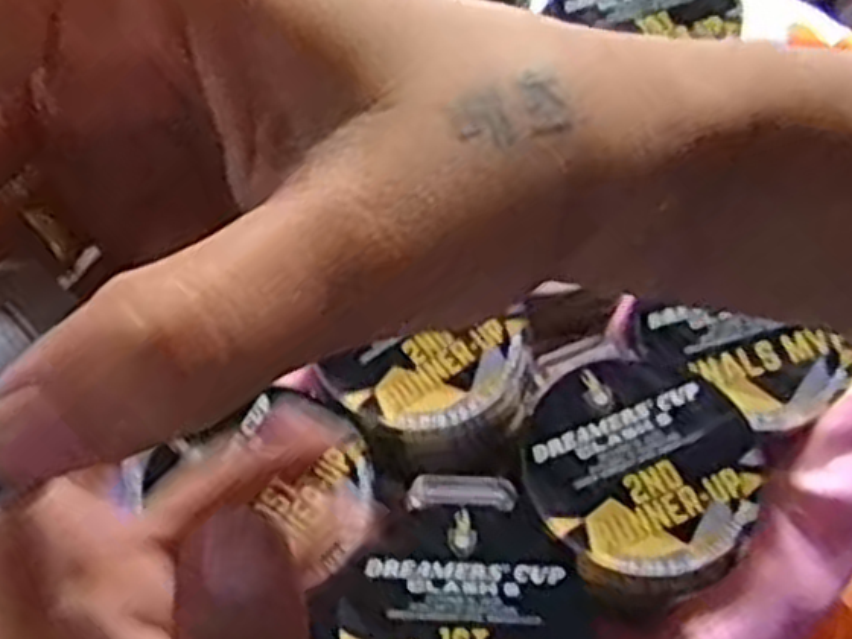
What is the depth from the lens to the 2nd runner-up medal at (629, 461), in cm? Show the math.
Edge pixels: (643, 359), (644, 607)
True size parallel to the image plane ≈ 8.1 cm
Size in pixels = √((644 - 643)² + (607 - 359)²) = 248 px
Focal length ≈ 1120 px
Depth = focal length × true size / size in pixels = 1120 × 8.1 / 248 = 36.6 cm
